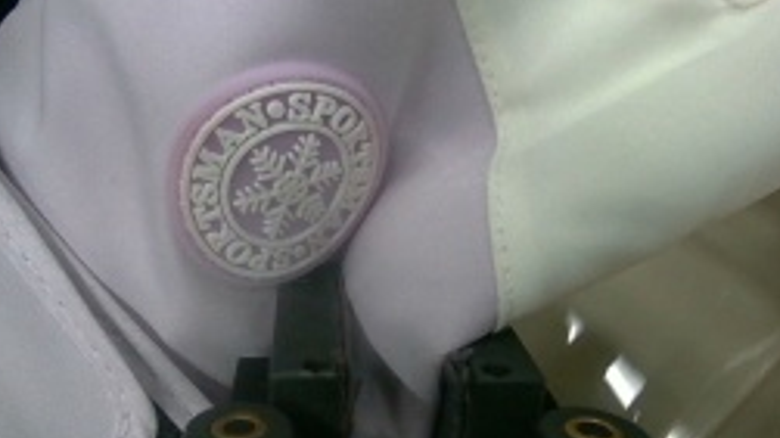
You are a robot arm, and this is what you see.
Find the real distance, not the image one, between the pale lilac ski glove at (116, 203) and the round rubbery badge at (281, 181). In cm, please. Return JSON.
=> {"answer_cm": 1.9}
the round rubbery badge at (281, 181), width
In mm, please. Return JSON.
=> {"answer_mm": 24}
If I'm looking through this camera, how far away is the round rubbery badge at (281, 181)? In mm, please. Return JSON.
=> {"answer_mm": 78}
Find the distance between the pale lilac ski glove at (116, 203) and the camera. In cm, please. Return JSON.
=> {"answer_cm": 7.8}
